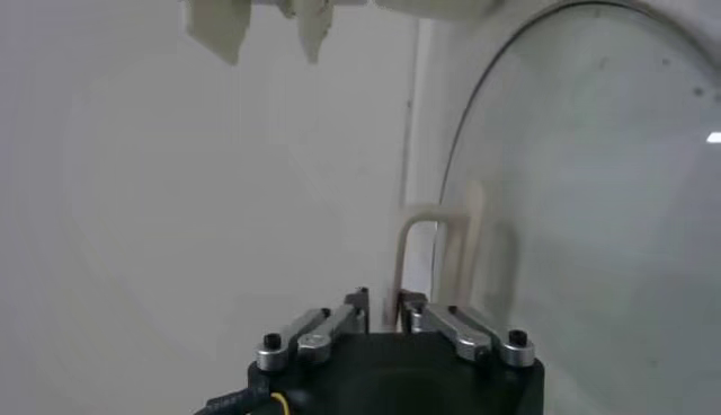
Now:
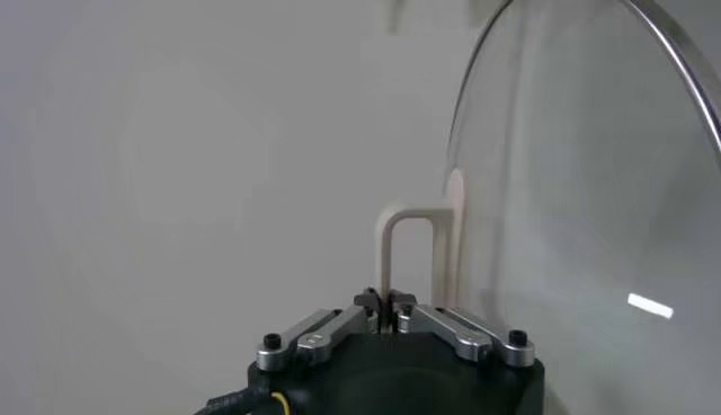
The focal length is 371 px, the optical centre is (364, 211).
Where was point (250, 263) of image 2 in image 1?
[156, 274]
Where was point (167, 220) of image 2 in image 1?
[66, 229]
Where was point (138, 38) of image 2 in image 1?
[30, 41]
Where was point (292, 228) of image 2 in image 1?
[198, 239]
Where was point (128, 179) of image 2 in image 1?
[22, 187]
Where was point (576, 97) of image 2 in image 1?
[441, 124]
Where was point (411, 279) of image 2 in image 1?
[318, 290]
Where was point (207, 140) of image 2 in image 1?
[110, 149]
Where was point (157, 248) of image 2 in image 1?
[54, 258]
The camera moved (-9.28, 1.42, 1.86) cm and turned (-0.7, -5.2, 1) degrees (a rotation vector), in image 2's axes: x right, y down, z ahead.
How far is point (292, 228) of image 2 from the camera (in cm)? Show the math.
Match in image 1: (198, 239)
Lens distortion: small
With the camera's turn undone = (198, 239) rotated by (0.7, 5.2, -1) degrees = (238, 236)
Parallax in x = 238 - 292 = -54 px
Pixels from centre = 238 - 364 = -126 px
Depth = (focal length * move right - pixels from centre * move ahead) / parallax = (371 * (-9.28) - (-126) * 1.86) / (-54) = (-3442.88 - (-234.36)) / (-54) = -3208.52 / (-54) = 59.4 cm
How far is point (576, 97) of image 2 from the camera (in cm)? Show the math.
Match in image 1: (441, 124)
Lens distortion: small
With the camera's turn undone = (441, 124) rotated by (0.7, 5.2, -1) degrees = (476, 115)
Parallax in x = 476 - 576 = -100 px
Pixels from centre = 476 - 364 = 112 px
Depth = (focal length * move right - pixels from centre * move ahead) / parallax = (371 * (-9.28) - 112 * 1.86) / (-100) = (-3442.88 - 208.32) / (-100) = -3651.2 / (-100) = 36.5 cm
